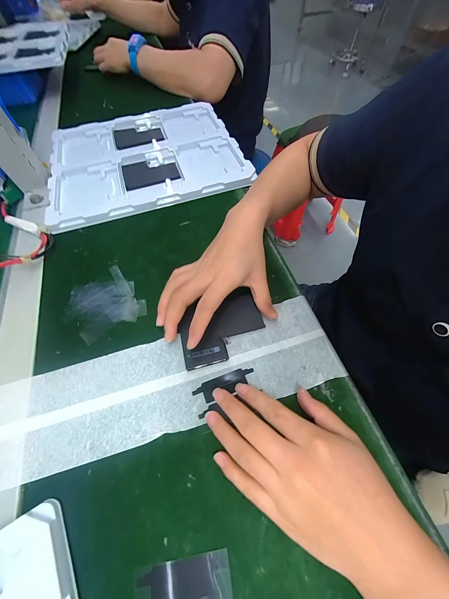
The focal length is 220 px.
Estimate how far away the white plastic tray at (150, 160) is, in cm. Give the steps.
Opposite edges: (45, 220), (254, 167)
Physical size: about 38.2 cm
Size in pixels = sqrt((254 - 45)^2 + (220 - 167)^2) = 216 px
Depth = focal length * physical size / size in pixels = 220 * 38.2 / 216 = 38.9 cm
